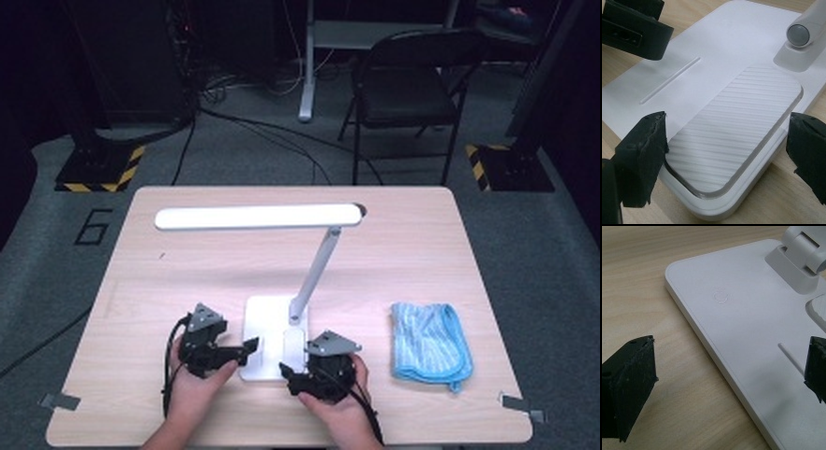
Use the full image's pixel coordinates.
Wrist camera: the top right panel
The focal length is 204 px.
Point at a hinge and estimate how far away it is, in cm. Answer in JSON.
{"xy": [805, 35], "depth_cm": 11.3}
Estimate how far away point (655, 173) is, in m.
0.076
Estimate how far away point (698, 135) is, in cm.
10.8
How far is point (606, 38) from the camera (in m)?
0.113
